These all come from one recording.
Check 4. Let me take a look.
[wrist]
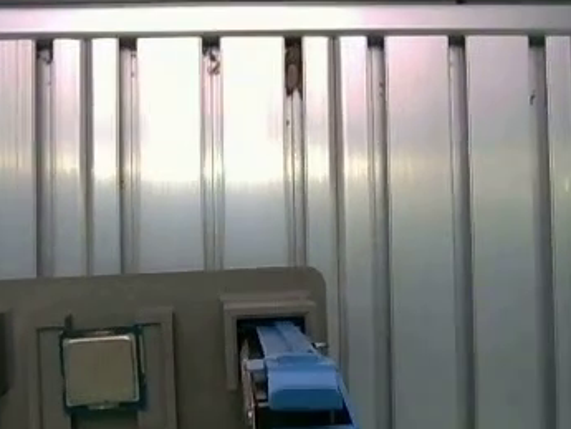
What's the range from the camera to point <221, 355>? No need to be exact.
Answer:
299 millimetres
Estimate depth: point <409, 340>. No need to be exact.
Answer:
316 millimetres
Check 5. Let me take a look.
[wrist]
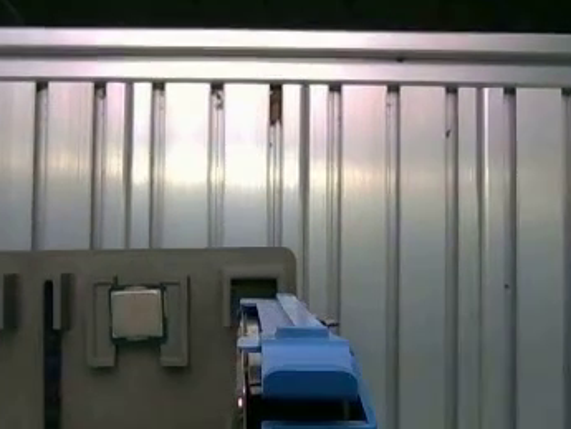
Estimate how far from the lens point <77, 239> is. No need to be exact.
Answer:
436 millimetres
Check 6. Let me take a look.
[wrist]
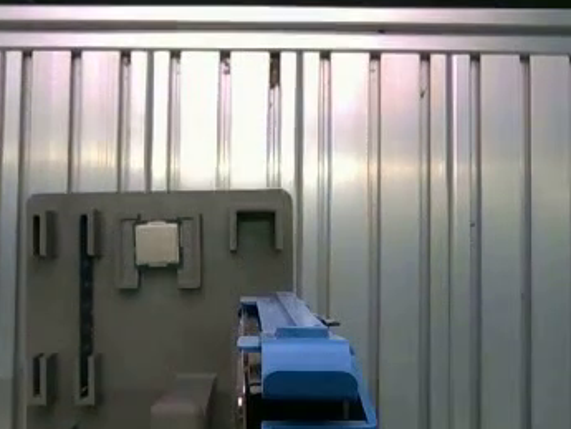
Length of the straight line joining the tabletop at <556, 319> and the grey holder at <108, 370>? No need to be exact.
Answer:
354 millimetres
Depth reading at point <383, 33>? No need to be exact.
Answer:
532 millimetres
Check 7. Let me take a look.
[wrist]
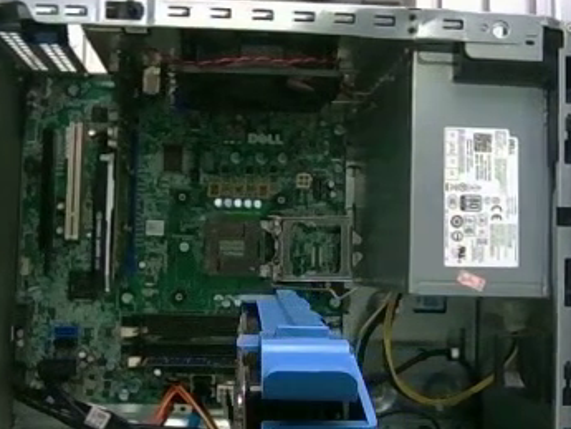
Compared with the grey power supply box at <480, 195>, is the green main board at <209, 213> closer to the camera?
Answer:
no
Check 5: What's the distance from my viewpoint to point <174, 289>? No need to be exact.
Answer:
422 millimetres
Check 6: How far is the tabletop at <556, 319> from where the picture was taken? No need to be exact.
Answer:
525 millimetres
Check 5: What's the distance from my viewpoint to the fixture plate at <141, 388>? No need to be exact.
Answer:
424 millimetres
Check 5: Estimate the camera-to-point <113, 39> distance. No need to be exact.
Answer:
445 millimetres
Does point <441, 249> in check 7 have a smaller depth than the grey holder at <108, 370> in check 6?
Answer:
yes
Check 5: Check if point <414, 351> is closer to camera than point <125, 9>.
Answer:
yes
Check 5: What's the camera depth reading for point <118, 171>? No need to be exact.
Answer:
441 millimetres
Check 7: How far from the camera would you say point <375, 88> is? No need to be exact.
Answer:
452 millimetres
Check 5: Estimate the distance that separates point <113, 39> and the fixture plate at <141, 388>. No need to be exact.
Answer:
236 millimetres
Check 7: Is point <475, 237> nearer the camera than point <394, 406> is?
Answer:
yes
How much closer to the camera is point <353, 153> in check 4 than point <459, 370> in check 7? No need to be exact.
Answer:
196 millimetres
